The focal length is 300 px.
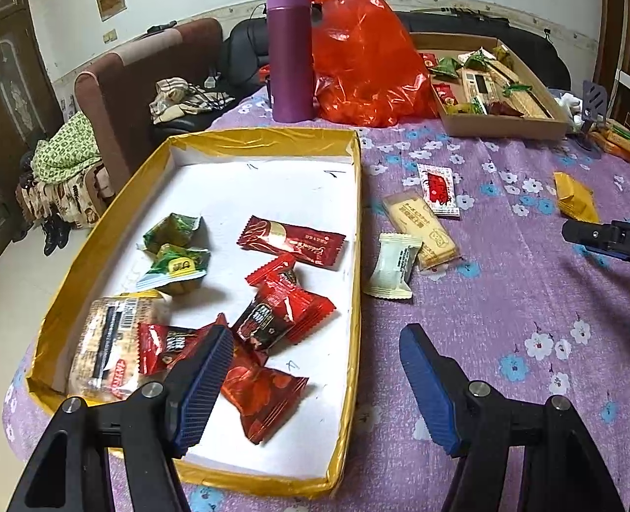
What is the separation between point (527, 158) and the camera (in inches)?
11.93

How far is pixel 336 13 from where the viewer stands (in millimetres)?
321

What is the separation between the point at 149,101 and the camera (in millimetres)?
1090

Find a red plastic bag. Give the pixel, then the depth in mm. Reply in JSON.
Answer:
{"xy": [366, 64], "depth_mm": 350}

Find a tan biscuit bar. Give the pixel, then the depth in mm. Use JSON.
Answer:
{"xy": [421, 226], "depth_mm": 241}

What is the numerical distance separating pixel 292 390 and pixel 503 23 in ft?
5.92

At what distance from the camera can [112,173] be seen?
1.17 m

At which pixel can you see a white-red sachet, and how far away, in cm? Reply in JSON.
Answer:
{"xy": [439, 188], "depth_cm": 27.0}

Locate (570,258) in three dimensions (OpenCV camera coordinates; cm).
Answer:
(24.5, 0.5, 21.3)

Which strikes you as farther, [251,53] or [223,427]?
[251,53]

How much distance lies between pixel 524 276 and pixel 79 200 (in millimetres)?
1910

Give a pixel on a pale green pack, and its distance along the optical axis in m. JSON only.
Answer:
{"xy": [392, 266], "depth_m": 0.211}

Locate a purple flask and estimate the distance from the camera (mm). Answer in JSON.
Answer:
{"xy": [287, 50], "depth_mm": 342}

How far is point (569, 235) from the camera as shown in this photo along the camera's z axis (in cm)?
17.6

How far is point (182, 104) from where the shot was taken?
44.29 inches

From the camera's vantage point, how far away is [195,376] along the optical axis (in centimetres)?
8.3

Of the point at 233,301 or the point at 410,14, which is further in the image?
the point at 410,14

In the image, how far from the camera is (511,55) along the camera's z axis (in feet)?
1.26

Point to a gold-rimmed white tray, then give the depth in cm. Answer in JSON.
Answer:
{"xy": [357, 222], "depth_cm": 20.6}

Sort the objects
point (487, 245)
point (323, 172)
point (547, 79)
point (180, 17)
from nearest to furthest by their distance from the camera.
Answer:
point (487, 245) < point (323, 172) < point (547, 79) < point (180, 17)

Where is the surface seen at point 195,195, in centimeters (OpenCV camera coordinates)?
(-12.8, -6.4, 30.3)

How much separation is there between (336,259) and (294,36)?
0.31m

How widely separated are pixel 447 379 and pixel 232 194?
0.899 ft
